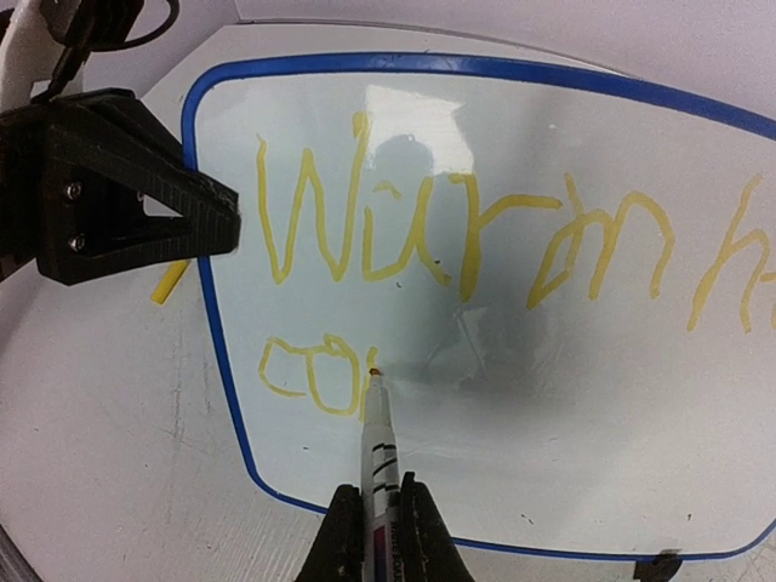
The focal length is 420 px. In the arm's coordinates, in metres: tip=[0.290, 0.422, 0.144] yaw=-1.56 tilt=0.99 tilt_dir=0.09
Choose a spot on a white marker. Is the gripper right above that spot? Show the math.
White marker: at (378, 438)
Going straight down, the gripper lands at: (418, 505)
Error right in the picture ≈ -0.004 m
Error up in the picture ≈ 0.017 m
Picture right, in the arm's axes = (cos(yaw), sin(yaw)) = (cos(-1.56), sin(-1.56)) = (0.011, -1.000)
Picture up, in the arm's axes = (-sin(yaw), cos(yaw)) = (1.000, 0.011)
Move = error right × picture right + error up × picture up = -0.004 × (0.011, -1.000) + 0.017 × (1.000, 0.011) = (0.017, 0.004) m
Target = tip + move = (0.290, 0.422) + (0.017, 0.004) = (0.307, 0.426) m
Distance to move = √(0.017² + 0.004²) = 0.017 m
Lined up (within 0.02 m)? 0.017 < 0.02, so yes
